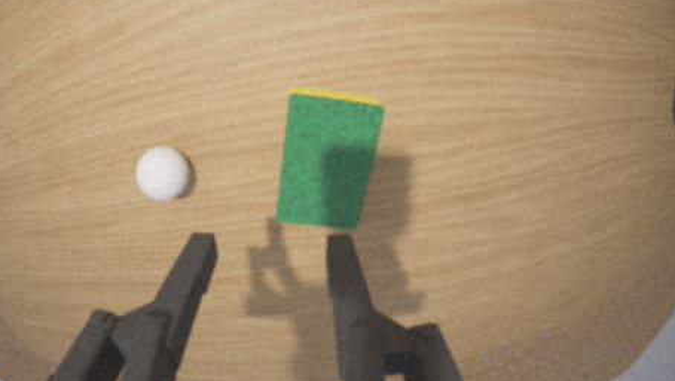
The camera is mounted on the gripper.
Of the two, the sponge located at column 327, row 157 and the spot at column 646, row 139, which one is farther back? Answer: The spot at column 646, row 139 sits farther back.
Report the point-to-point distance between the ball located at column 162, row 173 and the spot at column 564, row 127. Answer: I'd say 312 millimetres.
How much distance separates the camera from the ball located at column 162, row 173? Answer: Around 175 millimetres.
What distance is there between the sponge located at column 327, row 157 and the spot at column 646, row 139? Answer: 370 millimetres
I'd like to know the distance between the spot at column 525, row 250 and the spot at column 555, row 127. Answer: Straight line: 130 millimetres.
